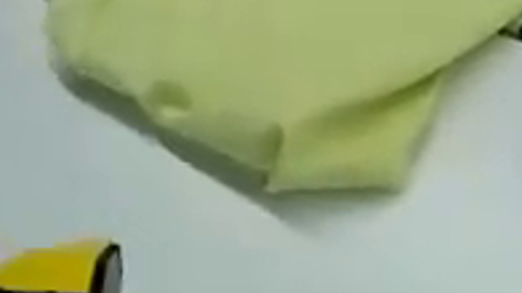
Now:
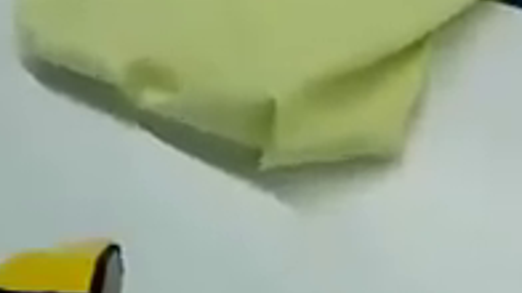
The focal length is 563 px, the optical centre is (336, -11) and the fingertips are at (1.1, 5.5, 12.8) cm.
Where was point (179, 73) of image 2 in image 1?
[194, 93]
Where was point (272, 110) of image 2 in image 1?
[280, 137]
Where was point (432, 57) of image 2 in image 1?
[442, 91]
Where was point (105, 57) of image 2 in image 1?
[126, 72]
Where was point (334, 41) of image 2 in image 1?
[346, 71]
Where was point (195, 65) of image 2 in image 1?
[211, 87]
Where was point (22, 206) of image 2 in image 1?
[43, 210]
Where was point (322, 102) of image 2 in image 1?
[328, 131]
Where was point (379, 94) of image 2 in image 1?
[385, 126]
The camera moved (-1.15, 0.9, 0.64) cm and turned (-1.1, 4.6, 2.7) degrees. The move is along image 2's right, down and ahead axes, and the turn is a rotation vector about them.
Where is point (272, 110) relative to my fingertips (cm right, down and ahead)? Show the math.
Match in image 1: (280, 137)
Lens distortion: small
With the camera's turn undone = (280, 137) rotated by (1.1, -4.6, -2.7) degrees = (241, 131)
Parallax in x = 241 - 272 = -31 px
Pixels from centre = 241 - 336 = -95 px
Depth = (focal length * move right - pixels from centre * move ahead) / parallax = (563 * (-1.15) - (-95) * 0.64) / (-31) = (-647.45 - (-60.8)) / (-31) = -586.65 / (-31) = 18.9 cm
Right of the camera = (x - centre x) * depth / focal length = (272 - 336) * 18.9 / 563 = -2.1 cm
Down from the camera = (y - centre y) * depth / focal length = (110 - (-11)) * 18.9 / 563 = 4.1 cm
Offset = (right, down, depth) - fingertips = (-2.1, 4.1, 18.9) - (1.1, 5.5, 12.8) = (-3.2, -1.4, 6.1) cm
Between the fingers? no
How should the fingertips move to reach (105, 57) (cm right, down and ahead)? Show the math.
Match in image 1: (126, 72)
Lens distortion: too large to triangulate
Estimated depth ~ 24.3 cm
Right of the camera ~ -10.7 cm
Down from the camera ~ 3.1 cm
Offset = (right, down, depth) - fingertips = (-10.7, 3.1, 24.3) - (1.1, 5.5, 12.8) = (-11.8, -2.4, 11.5) cm
Between the fingers? no
